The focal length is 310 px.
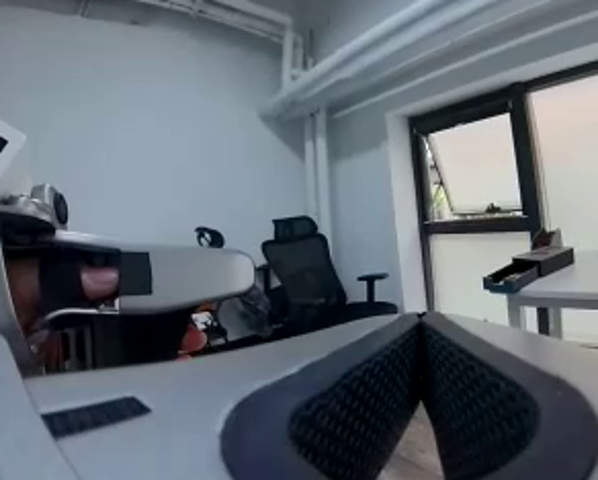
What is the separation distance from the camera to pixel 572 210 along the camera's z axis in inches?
50.71

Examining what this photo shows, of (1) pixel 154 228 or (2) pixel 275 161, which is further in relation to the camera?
(2) pixel 275 161

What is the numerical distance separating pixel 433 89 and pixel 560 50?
2.772 feet

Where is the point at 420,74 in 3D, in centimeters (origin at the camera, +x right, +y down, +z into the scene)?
(75.1, -108.6, 173.7)

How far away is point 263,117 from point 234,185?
2.171ft

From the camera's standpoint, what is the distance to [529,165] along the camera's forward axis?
1406mm

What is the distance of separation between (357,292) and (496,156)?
158.2cm

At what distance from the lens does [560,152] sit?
1283mm

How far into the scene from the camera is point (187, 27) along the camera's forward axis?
2366mm

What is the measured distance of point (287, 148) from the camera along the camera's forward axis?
2886 mm

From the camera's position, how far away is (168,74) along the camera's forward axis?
236.5cm

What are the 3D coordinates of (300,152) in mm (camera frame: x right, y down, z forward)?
(-15, -814, 2950)

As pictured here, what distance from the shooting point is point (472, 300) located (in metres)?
2.031

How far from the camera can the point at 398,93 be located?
1936mm

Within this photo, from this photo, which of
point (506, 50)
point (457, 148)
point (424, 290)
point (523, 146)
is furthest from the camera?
point (424, 290)

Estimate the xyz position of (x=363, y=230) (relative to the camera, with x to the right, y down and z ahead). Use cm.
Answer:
(50.0, -6.5, 246.0)

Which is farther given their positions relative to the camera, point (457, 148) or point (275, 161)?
point (275, 161)

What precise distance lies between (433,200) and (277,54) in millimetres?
2048

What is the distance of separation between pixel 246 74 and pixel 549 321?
299.9cm

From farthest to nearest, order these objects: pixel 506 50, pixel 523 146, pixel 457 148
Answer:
1. pixel 457 148
2. pixel 523 146
3. pixel 506 50

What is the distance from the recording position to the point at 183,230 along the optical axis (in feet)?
8.227

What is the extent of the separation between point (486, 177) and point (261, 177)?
1881 millimetres
